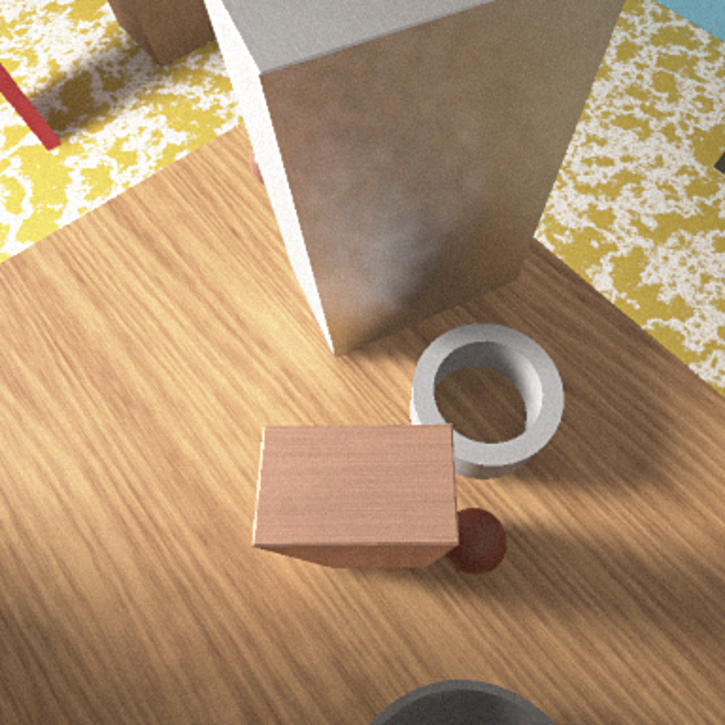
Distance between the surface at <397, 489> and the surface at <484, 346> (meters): 0.229
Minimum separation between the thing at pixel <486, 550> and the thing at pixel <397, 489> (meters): 0.011
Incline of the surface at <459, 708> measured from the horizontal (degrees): 50
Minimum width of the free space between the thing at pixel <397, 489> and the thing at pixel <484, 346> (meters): 0.033
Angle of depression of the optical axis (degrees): 66
